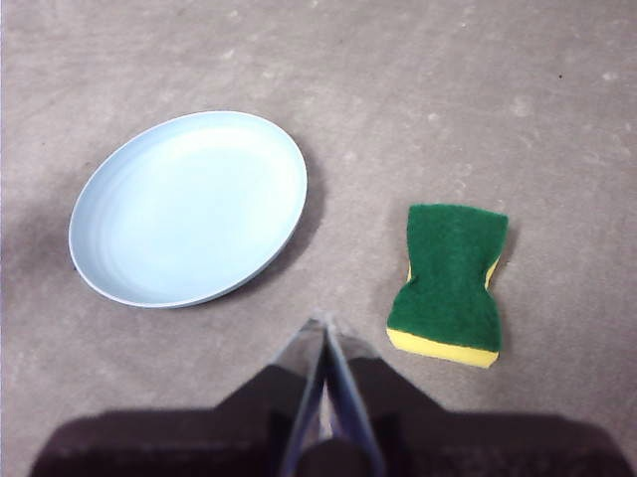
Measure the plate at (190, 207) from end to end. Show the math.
Actual size ≈ 19.7 cm
Endpoints: (80, 275), (296, 146)
Size in pixels = √((296 − 80)² + (275 − 146)²) = 252 px
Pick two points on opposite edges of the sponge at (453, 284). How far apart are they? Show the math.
Actual size ≈ 10.3 cm
Endpoints: (439, 358), (469, 207)
Size in pixels = √((469 − 439)² + (358 − 207)²) = 154 px
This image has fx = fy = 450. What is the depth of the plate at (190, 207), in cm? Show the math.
Depth = focal length × actual size ÷ size in pixels = 450 × 19.7 ÷ 252 = 35.2 cm
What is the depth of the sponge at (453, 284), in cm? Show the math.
Depth = focal length × actual size ÷ size in pixels = 450 × 10.3 ÷ 154 = 30.1 cm
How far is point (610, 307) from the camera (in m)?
0.29
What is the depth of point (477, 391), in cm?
27.9
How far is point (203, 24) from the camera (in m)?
0.56
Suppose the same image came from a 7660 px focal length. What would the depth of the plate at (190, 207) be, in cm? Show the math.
Depth = focal length × actual size ÷ size in pixels = 7660 × 19.7 ÷ 252 = 598.8 cm
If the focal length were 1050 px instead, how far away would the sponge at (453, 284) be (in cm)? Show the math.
Depth = focal length × actual size ÷ size in pixels = 1050 × 10.3 ÷ 154 = 70.2 cm
